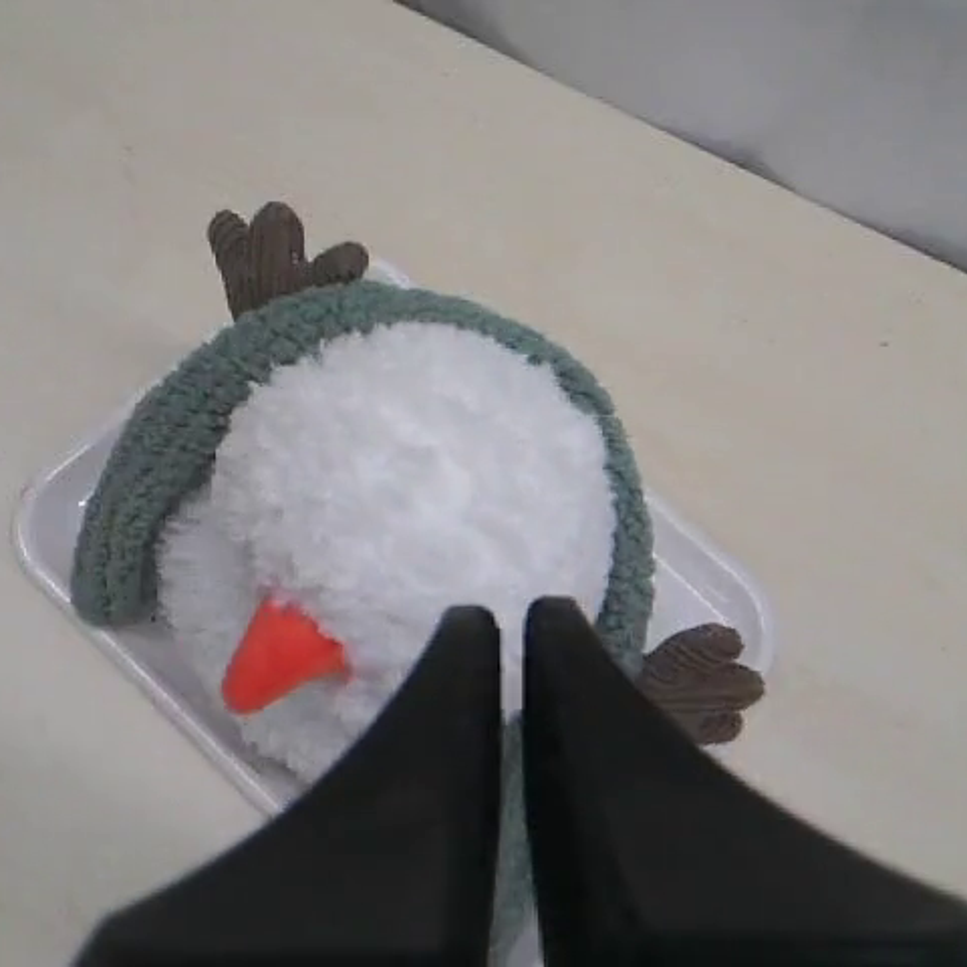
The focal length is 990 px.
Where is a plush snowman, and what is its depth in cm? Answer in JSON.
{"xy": [373, 458], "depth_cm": 22.0}
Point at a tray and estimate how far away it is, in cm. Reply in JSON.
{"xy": [704, 585], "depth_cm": 42.3}
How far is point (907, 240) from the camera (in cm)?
52.0
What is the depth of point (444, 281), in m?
0.462
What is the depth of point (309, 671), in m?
0.229
